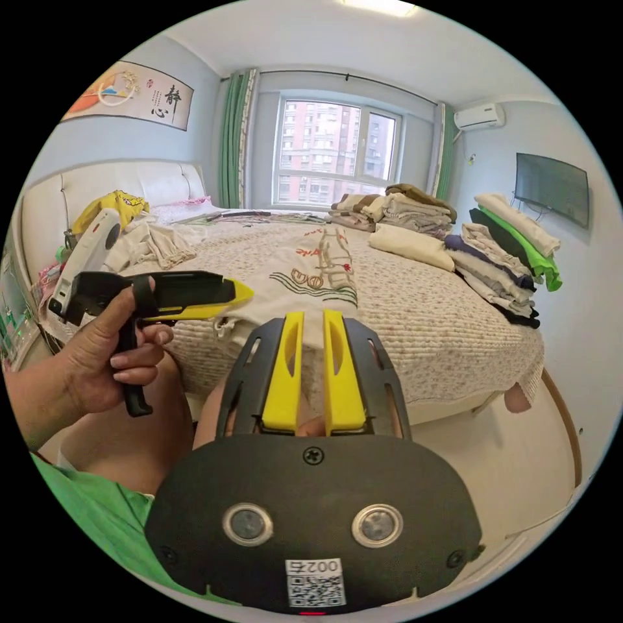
Input: quick q: point <315, 204> farther from cam than the bed at pixel <440, 324>?
Output: Yes.
Input: What's the 3D distance the bed at pixel <440, 324> to point <402, 220>?
Output: 32.1 inches.
Input: Point <398, 304> to point <229, 363>, how far?
Output: 13.9 inches.
Input: Order point <402, 220> and point <229, 363> by distance to the camera: which is closest?
Output: Point <229, 363>.
Input: Need depth of point <355, 189> from the camera.
Output: 104.0 inches.
